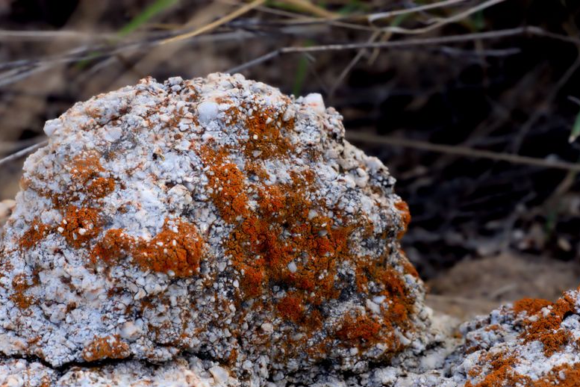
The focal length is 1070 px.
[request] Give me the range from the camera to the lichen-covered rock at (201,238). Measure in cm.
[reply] 48.5 cm
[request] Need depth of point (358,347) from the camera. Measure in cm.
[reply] 53.5 cm
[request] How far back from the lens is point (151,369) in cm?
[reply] 48.5 cm
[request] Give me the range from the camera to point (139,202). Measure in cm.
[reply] 48.5 cm
